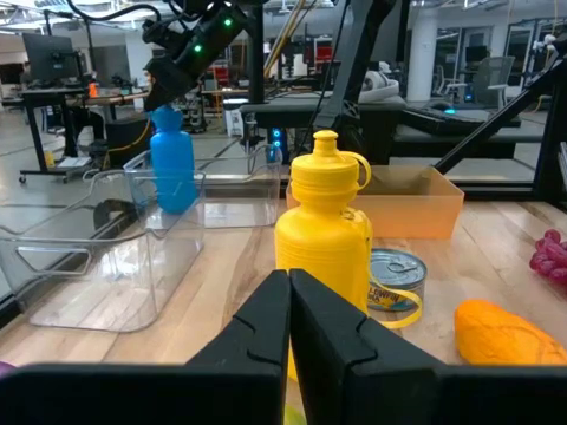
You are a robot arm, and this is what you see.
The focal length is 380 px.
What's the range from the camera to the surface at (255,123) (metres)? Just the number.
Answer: 1.154
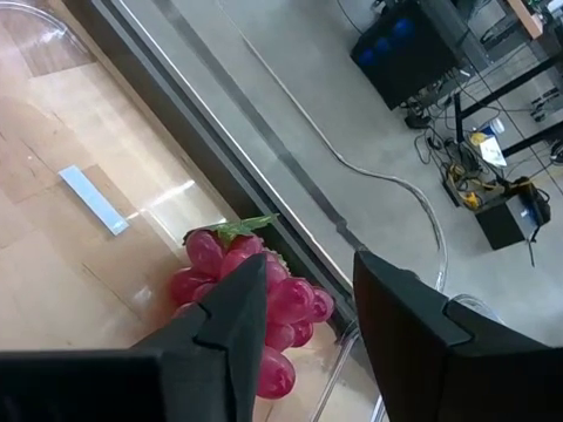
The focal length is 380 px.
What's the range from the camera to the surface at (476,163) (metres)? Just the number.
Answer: 2.839
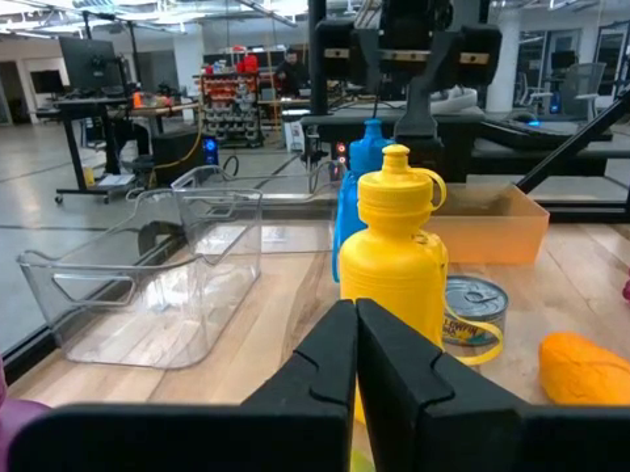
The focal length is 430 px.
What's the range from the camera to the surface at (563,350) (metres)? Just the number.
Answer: 0.313
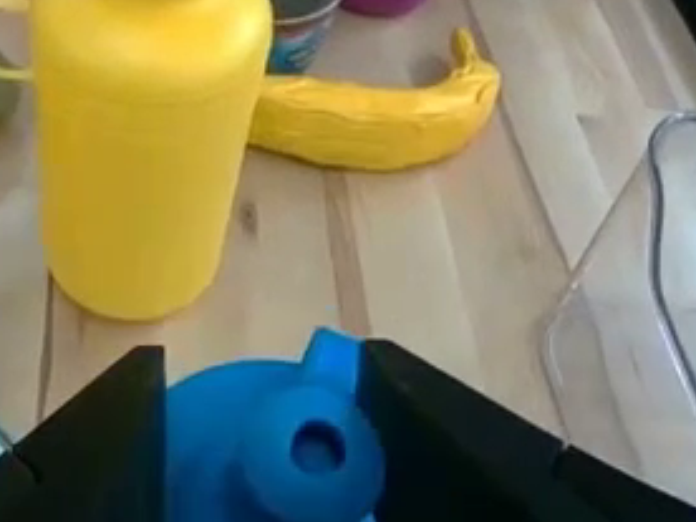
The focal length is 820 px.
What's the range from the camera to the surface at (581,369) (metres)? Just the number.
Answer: 0.360
